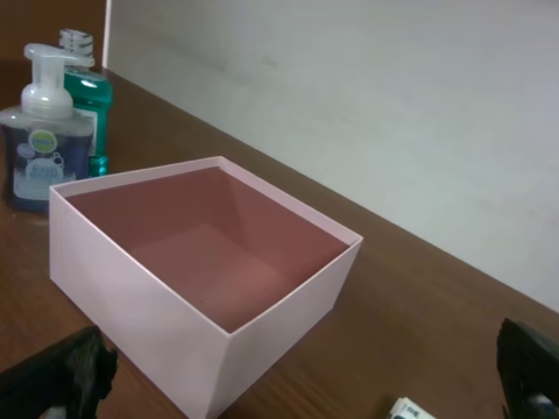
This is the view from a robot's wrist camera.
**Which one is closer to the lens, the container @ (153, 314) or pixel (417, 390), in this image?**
container @ (153, 314)

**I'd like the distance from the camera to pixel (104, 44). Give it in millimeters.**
996

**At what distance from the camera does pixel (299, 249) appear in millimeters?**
402

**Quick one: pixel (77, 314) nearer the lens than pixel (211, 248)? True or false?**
True.

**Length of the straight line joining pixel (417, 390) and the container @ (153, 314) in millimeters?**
241

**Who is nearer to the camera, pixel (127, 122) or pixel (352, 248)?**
pixel (352, 248)

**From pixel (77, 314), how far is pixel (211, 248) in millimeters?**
160

